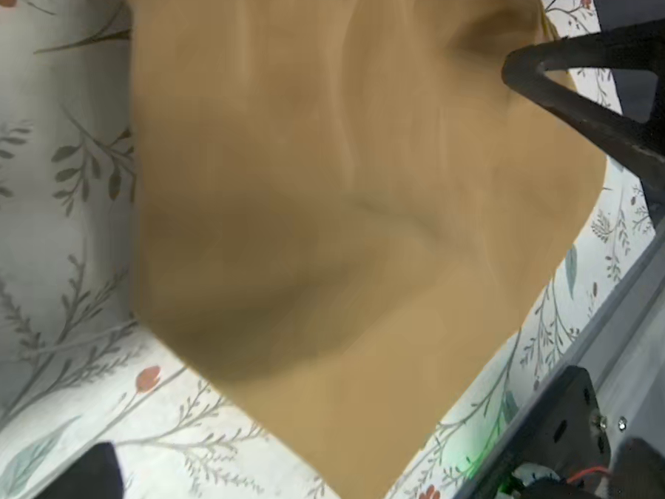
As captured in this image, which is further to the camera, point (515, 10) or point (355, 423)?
point (515, 10)

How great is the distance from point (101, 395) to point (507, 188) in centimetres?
20.4

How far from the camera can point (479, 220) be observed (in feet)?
0.795

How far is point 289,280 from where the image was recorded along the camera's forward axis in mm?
153

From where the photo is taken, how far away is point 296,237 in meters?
0.150

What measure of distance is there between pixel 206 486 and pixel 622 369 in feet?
1.008

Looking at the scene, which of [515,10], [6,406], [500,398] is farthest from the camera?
[500,398]

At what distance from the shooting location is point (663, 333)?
0.405m

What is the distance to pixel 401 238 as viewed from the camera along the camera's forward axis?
0.174m

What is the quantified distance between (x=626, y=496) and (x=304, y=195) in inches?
3.94

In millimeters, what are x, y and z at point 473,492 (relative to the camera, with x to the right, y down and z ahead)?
(72, 113, 263)

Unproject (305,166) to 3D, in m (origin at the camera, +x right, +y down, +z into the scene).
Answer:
(-0.007, -0.024, 0.147)

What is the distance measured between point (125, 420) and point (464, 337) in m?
0.129

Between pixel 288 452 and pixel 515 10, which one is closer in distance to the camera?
pixel 288 452

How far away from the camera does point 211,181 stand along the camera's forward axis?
134mm

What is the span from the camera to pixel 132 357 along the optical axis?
0.170 m

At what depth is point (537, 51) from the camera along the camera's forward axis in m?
0.196

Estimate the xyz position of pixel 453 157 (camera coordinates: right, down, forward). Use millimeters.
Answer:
(58, -41, 231)

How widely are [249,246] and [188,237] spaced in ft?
0.056

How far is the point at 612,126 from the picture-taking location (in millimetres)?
176

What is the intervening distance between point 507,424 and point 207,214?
21.6 cm

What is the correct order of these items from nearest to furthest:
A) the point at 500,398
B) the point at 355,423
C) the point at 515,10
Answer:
the point at 355,423
the point at 515,10
the point at 500,398

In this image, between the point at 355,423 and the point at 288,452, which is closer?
the point at 355,423
